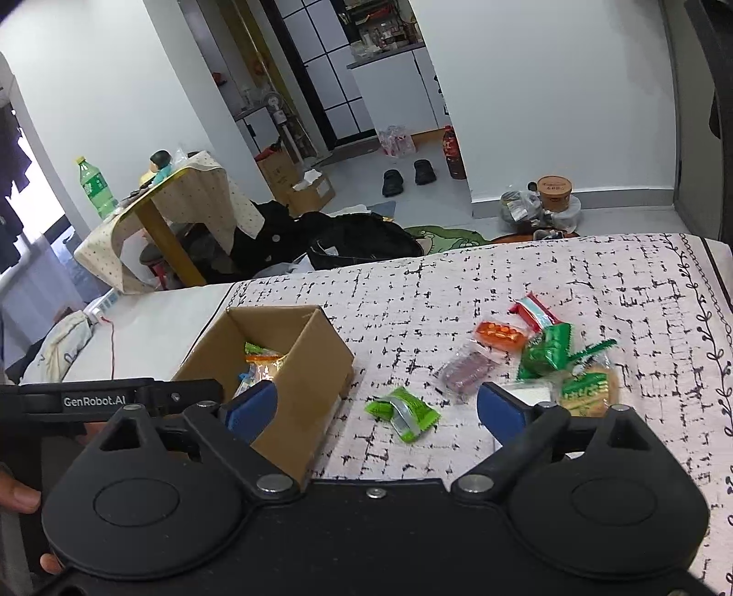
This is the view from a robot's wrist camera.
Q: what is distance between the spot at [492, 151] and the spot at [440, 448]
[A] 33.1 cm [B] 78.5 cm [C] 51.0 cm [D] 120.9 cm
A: [D] 120.9 cm
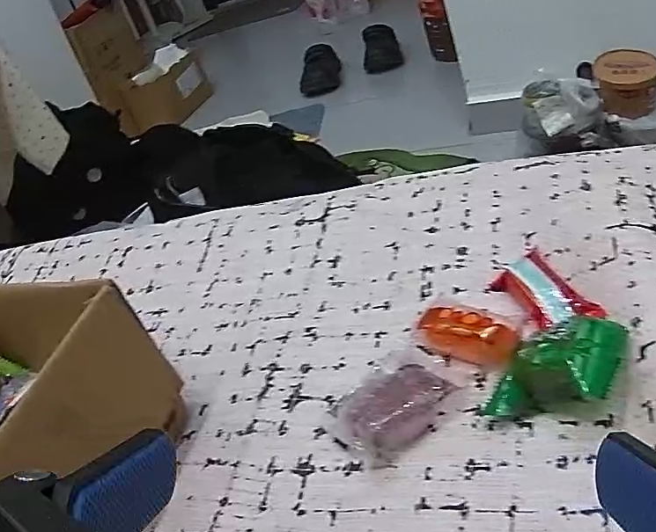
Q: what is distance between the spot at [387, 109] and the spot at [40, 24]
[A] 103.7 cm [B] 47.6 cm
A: [A] 103.7 cm
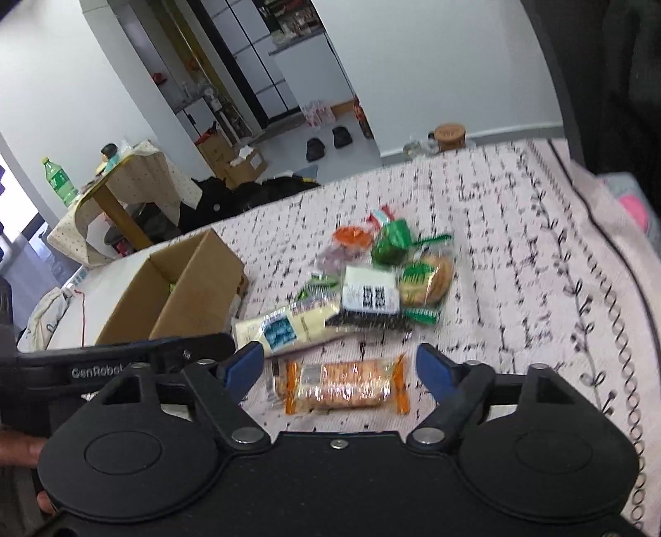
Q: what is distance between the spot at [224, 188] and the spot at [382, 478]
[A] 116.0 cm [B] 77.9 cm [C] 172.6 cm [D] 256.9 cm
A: [C] 172.6 cm
